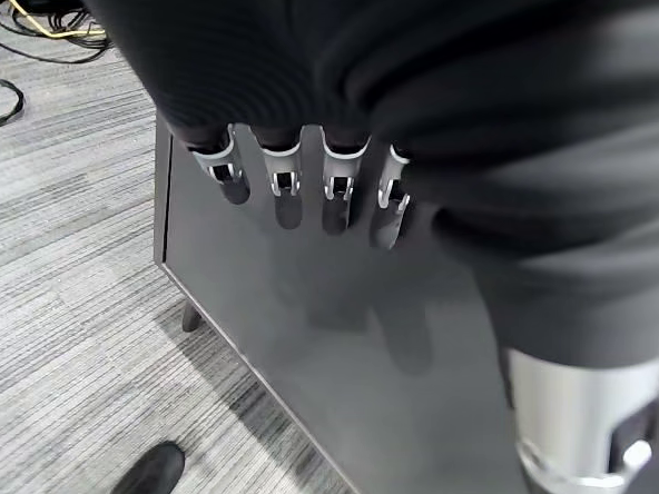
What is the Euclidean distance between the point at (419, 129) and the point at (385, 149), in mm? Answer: 92 millimeters
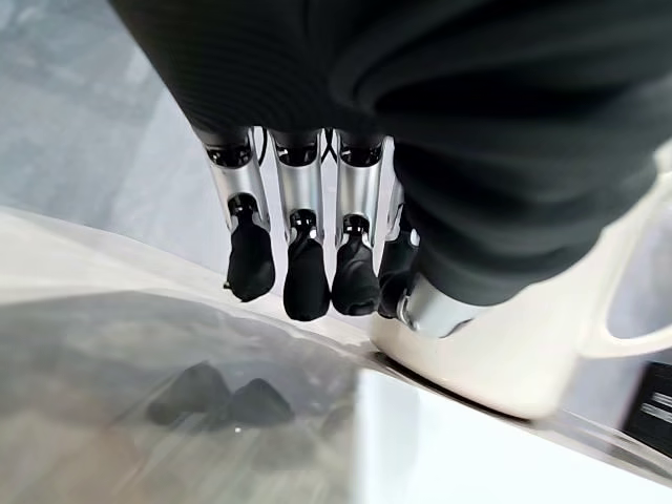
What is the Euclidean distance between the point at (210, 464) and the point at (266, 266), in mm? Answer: 72 millimeters
